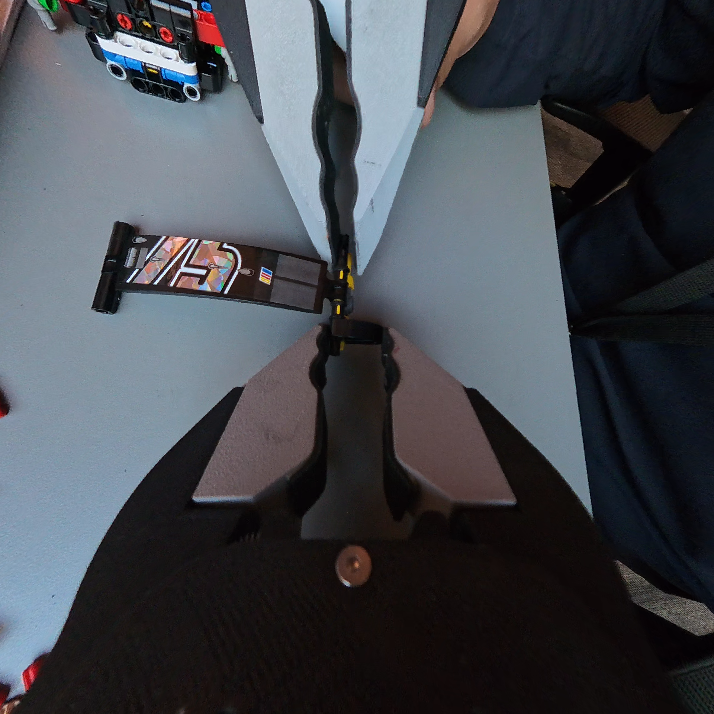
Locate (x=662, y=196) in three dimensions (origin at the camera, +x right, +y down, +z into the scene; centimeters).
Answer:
(20.0, -10.5, 19.6)

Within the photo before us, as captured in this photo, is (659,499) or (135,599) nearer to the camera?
(135,599)

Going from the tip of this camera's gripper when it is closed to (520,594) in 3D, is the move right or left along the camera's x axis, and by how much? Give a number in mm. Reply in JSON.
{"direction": "right", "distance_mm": 26}

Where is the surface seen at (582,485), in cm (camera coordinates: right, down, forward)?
(13.7, 7.8, 18.3)

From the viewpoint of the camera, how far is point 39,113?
0.135 meters

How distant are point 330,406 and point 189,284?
0.266 feet

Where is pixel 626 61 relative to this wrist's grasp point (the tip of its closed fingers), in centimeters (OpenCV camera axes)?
(21.4, -22.0, 8.5)

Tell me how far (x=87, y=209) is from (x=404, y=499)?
0.577ft

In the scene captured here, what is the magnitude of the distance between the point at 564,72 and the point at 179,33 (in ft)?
0.848

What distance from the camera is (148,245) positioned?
0.123m

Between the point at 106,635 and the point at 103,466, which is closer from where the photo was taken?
the point at 106,635

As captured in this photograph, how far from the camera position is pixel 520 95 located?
0.729 feet

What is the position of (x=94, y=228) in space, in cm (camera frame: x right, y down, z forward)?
(-11.6, -5.7, 13.2)

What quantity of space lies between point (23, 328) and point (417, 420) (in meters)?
0.154

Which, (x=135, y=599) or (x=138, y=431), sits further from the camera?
(x=138, y=431)

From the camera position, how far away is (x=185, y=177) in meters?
0.149

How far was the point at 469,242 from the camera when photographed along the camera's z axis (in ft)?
0.647

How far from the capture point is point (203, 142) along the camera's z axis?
15.6 centimetres

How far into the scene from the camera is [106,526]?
11.3 centimetres

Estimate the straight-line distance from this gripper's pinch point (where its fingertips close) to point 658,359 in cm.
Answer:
17.8

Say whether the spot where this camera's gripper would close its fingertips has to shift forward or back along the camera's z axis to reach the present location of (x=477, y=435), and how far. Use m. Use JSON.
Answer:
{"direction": "back", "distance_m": 0.074}

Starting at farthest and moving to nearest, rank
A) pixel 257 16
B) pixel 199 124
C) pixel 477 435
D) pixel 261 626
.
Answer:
pixel 199 124
pixel 257 16
pixel 477 435
pixel 261 626

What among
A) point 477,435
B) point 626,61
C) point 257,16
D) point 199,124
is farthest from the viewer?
point 626,61

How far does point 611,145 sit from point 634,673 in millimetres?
491

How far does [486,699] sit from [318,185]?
144mm

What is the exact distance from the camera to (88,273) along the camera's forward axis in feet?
0.421

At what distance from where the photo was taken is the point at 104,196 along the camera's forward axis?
0.136 meters
